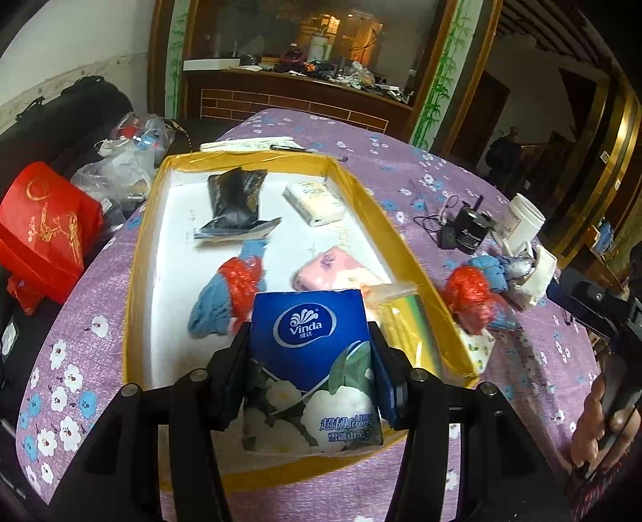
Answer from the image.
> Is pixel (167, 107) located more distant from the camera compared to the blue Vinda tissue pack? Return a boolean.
true
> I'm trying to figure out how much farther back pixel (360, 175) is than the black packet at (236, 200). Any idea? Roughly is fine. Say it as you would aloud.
two hundred one millimetres
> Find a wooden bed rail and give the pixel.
not visible
